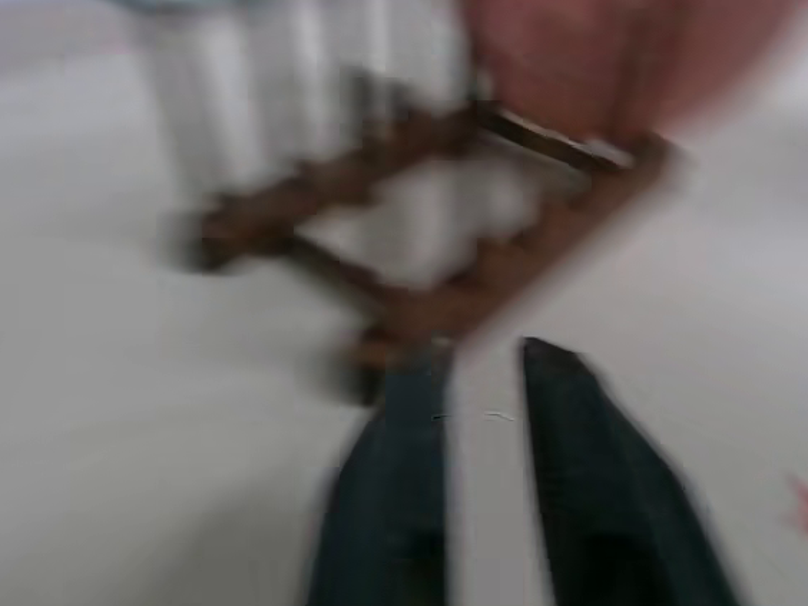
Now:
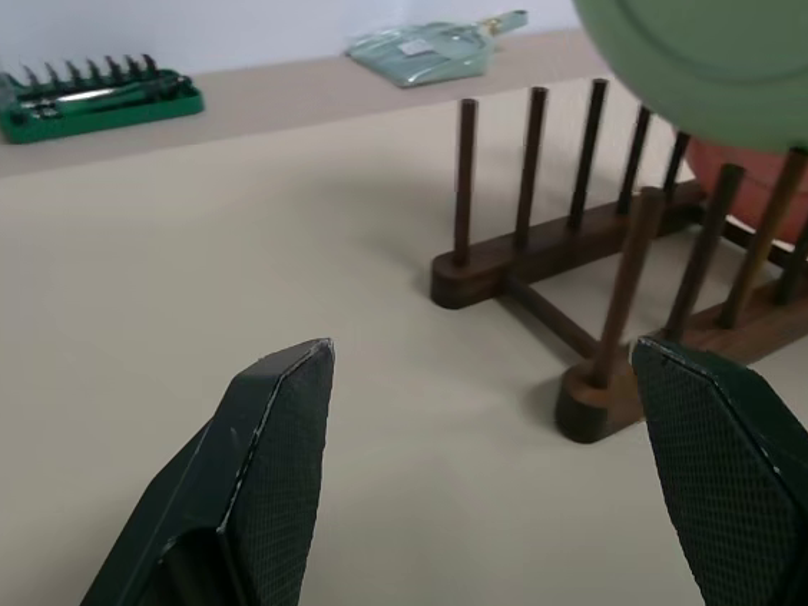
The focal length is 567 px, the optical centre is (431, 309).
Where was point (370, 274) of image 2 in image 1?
[114, 249]
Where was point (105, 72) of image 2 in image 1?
out of view
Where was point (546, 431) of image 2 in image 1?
[343, 406]
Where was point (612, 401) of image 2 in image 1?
[410, 357]
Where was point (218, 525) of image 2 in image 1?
on the gripper
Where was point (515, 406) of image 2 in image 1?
[304, 382]
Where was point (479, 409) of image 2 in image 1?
[259, 395]
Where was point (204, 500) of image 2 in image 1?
on the gripper
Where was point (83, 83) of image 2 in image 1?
out of view
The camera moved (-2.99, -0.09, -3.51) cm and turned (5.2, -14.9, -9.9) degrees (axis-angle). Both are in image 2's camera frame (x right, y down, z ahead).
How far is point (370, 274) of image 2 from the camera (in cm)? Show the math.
Match in image 1: (114, 249)
Lens distortion: small
With the camera's turn undone = (114, 249) rotated by (-5.2, 14.9, 9.9) degrees = (296, 268)
Disparity in x = 296 - 370 = -74 px
Pixels from centre = 296 - 431 = -135 px
Depth = (focal length × move right - pixels from centre × move ahead) / disparity = (567 × (-2.99) - (-135) × (-3.51)) / (-74) = (-1695.33 - 473.85) / (-74) = -2169.18 / (-74) = 29.3 cm
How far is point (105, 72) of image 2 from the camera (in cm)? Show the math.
Match in image 1: out of view, so can't triangulate
Depth ≈ 51.2 cm
